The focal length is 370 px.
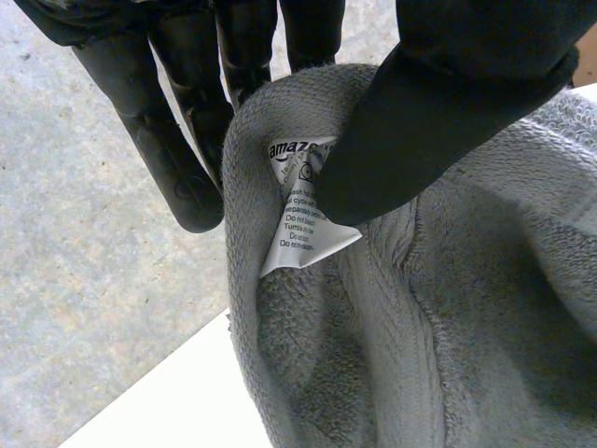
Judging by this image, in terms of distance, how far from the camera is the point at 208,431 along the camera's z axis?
1.378 feet

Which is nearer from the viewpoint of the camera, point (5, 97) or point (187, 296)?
point (5, 97)

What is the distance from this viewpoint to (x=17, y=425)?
52.7 cm

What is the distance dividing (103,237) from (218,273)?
19.9 centimetres

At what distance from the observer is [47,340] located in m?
0.539

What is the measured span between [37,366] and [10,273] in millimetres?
142

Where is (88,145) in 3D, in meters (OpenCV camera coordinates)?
(-0.320, -0.124, 0.550)

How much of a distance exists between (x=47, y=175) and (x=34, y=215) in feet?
0.195

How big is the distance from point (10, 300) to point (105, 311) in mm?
124

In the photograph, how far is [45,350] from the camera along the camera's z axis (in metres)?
0.538

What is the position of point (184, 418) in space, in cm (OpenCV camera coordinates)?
(-14.6, 24.3, 46.1)

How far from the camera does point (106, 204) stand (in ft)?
1.864

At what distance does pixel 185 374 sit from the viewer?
1.805 feet

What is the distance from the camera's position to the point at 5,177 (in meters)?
0.503

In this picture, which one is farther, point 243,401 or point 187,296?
point 187,296

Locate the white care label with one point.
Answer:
(303, 210)

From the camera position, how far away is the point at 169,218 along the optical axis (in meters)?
0.616
